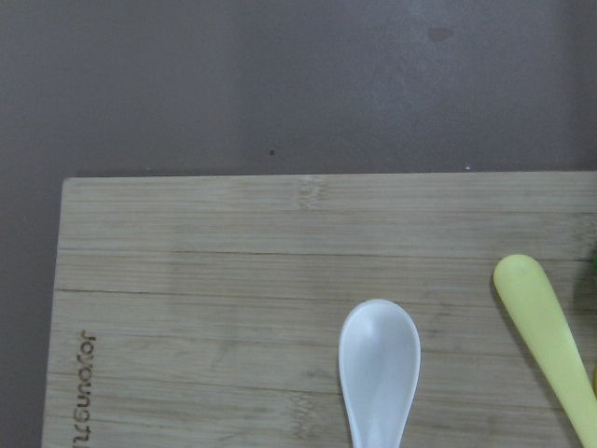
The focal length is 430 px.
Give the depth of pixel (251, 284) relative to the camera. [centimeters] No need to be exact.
22 centimeters

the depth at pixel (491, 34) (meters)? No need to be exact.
0.23 meters

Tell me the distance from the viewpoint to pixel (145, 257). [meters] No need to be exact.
0.24 meters

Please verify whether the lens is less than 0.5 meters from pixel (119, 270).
Yes

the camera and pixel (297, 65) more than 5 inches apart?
Yes

